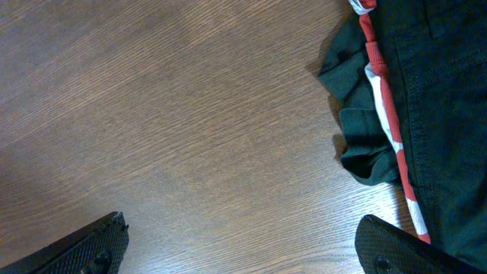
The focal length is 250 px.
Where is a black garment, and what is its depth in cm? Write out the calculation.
Pixel: (369, 160)
Edges: (336, 36), (374, 183)
Span in the image = sqrt((374 - 336)**2 + (183 - 36)**2) = 152 px
Real span ~ 14.5 cm
Distance from the camera = focal length * real span / span in the image = 250 * 14.5 / 152 = 23.8 cm
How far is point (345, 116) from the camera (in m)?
0.240
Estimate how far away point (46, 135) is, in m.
0.291
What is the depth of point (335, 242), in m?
0.269
